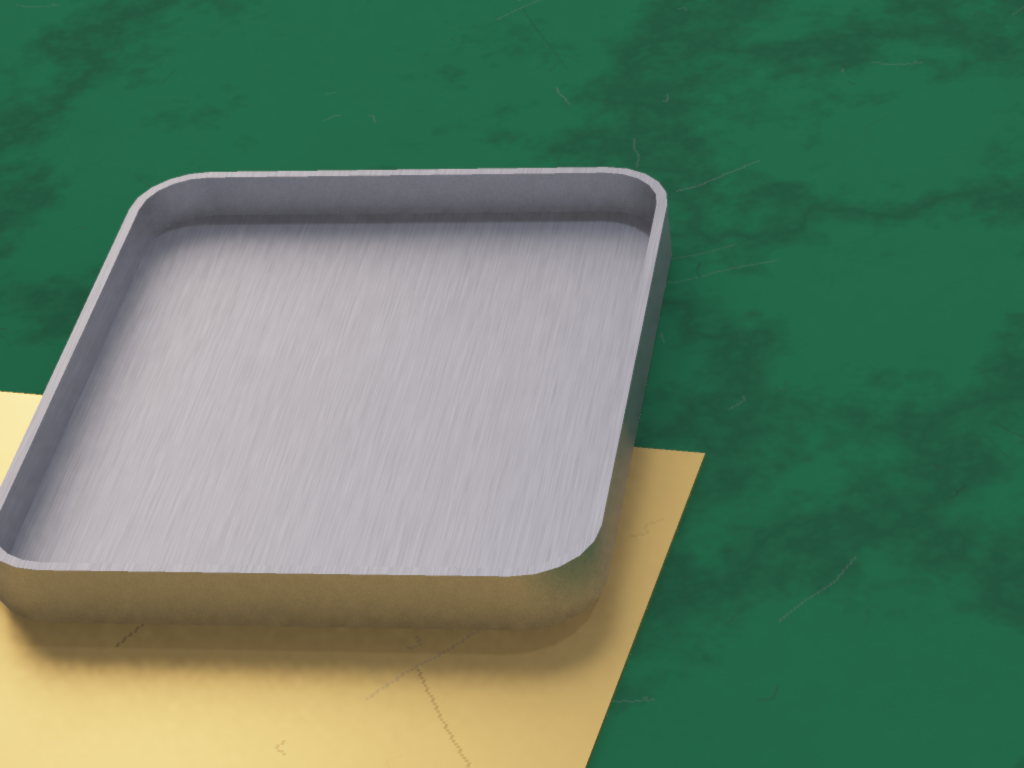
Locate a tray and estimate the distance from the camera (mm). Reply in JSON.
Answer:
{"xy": [345, 403], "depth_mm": 648}

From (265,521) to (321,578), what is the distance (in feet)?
0.12

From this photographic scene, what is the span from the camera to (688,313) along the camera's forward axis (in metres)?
0.67

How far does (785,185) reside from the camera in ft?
2.32

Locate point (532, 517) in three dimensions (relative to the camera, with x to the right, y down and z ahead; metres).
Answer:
(0.004, 0.027, 0.609)

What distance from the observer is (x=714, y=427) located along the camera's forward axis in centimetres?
63.4

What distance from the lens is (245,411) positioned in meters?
0.65

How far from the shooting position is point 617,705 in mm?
566

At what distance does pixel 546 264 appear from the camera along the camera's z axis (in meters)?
0.68

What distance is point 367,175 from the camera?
0.70 metres

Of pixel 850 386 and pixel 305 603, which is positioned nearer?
pixel 305 603

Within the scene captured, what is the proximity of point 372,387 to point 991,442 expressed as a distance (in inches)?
5.29

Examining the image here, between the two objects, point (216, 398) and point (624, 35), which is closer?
point (216, 398)

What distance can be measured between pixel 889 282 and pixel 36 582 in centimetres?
20.3

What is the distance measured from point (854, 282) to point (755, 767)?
0.16 metres

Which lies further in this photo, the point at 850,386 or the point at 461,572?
the point at 850,386

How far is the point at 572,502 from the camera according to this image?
61.1 cm

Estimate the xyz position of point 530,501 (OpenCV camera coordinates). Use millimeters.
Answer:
(4, 24, 613)
